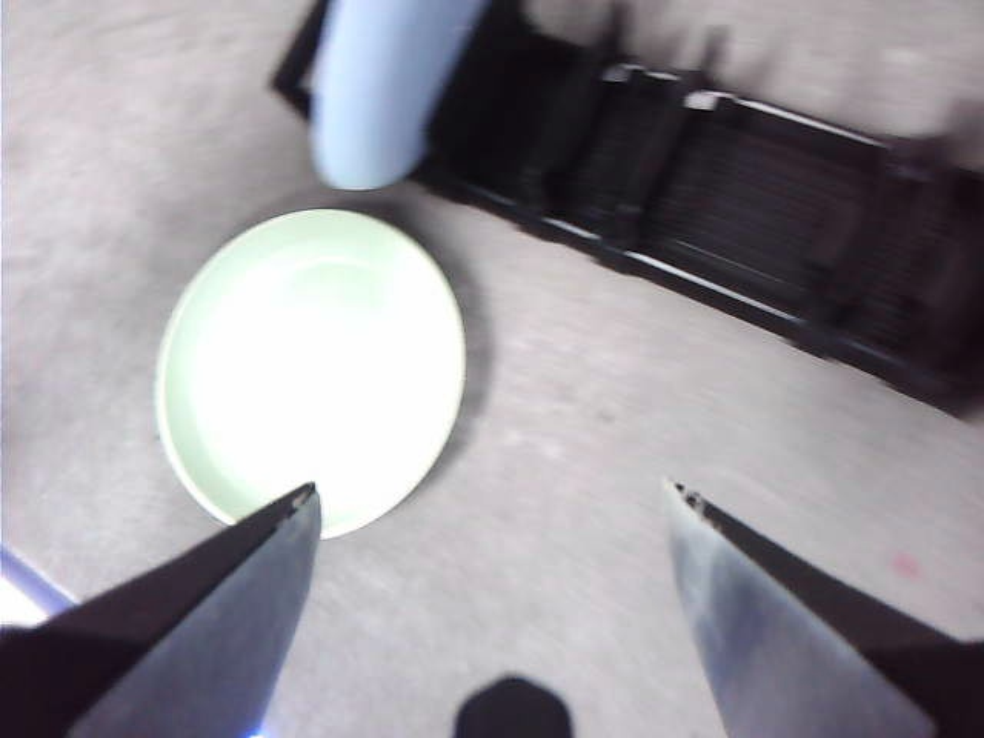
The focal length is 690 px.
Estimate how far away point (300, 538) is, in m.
0.114
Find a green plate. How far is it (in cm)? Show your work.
Pixel: (309, 371)
Opposite edges: (160, 349), (462, 392)
Apparent size = √((462 − 160)² + (392 − 349)²) = 305 px
Physical size ≈ 19.7 cm
Depth = focal length × physical size ÷ apparent size = 690 × 19.7 ÷ 305 = 44.6 cm
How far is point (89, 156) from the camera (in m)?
0.522
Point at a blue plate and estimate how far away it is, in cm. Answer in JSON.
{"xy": [386, 85], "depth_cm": 28.6}
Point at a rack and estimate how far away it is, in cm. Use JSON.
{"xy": [738, 202], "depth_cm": 38.3}
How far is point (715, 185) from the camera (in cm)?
38.8
